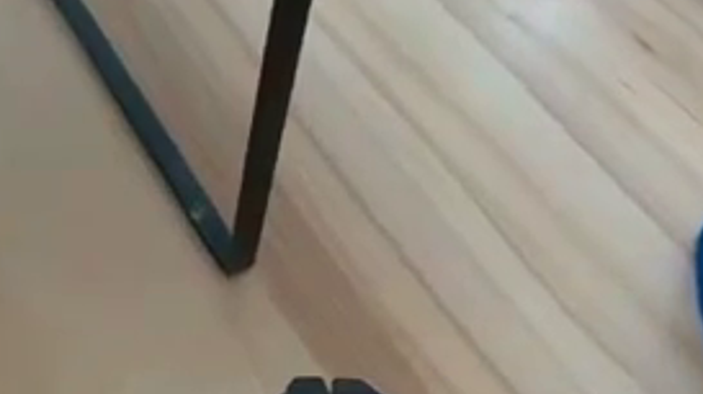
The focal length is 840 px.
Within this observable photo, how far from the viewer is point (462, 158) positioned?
1.124 feet

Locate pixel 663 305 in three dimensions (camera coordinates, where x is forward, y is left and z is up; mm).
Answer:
(309, -110, -39)

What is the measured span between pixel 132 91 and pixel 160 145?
32 mm

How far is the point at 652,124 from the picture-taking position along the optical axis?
0.369 meters

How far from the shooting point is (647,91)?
0.383 m

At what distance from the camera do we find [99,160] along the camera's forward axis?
317mm

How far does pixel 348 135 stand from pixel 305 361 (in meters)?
0.106

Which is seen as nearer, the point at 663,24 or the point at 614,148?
the point at 614,148

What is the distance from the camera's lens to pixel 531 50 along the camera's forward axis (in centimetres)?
39.1

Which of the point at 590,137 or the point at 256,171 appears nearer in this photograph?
the point at 256,171

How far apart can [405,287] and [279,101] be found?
0.095m

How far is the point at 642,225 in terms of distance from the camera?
1.091 feet

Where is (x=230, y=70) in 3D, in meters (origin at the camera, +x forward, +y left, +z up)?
(0.358, 0.052, 0.053)

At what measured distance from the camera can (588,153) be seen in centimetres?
35.4

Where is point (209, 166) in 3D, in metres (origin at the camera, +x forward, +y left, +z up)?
(0.322, 0.055, 0.012)

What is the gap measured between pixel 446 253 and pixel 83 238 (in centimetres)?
13.1

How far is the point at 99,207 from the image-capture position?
30.3cm

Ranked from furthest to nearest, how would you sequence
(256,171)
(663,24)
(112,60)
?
1. (663,24)
2. (112,60)
3. (256,171)

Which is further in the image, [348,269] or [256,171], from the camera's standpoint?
[348,269]

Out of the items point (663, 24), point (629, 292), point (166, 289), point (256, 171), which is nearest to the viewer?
point (256, 171)

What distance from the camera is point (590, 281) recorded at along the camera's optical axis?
311mm

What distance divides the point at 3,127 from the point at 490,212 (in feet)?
0.630

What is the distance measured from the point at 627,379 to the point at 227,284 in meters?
0.138
